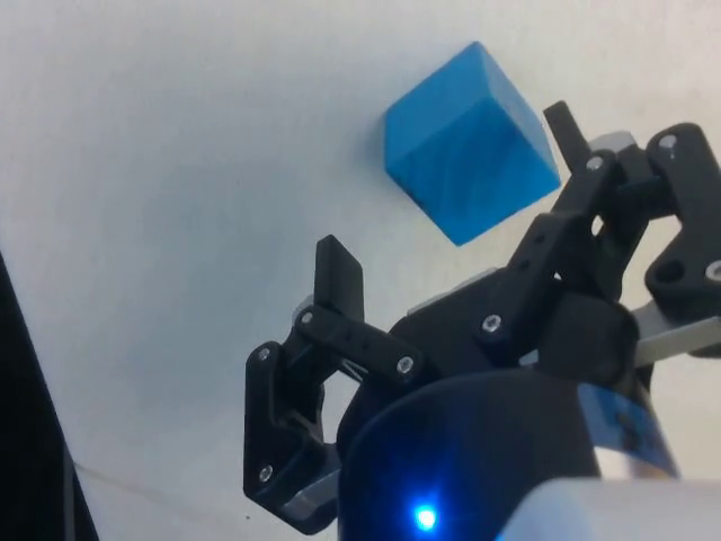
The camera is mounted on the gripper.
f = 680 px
Comparing the point at (x=677, y=422) and the point at (x=106, y=80), the smaller distance from the camera belongs to the point at (x=106, y=80).
The z-distance from the camera to the point at (x=367, y=76) is 291mm.
The actual distance between the point at (x=106, y=80) and the point at (x=367, y=76) is close to 113mm.
From the viewpoint of this photo, the point at (x=229, y=202) is 336mm away.
The distance from the point at (x=143, y=29) to the point at (x=59, y=53) is 40mm.
From the lens, the point at (x=143, y=29) is about 283mm away.
The distance from the camera to the point at (x=59, y=53) comes out to 291mm.
